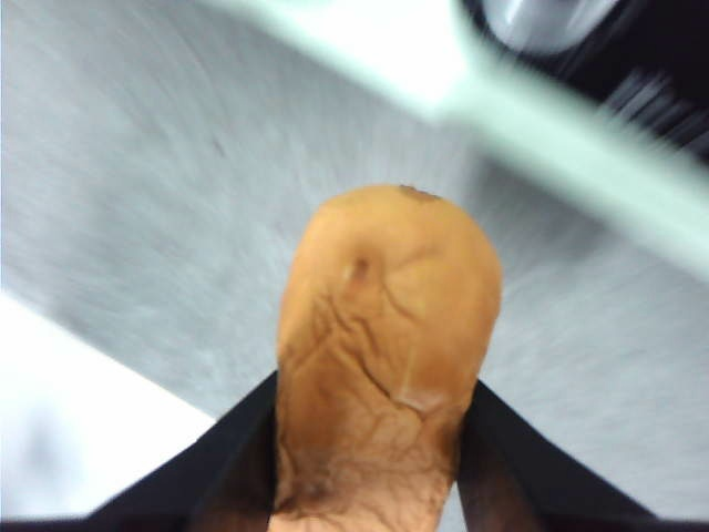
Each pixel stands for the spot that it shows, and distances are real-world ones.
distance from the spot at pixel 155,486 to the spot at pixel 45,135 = 24.1 cm
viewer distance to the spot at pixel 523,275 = 21.1 cm
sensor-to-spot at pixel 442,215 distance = 9.7 cm
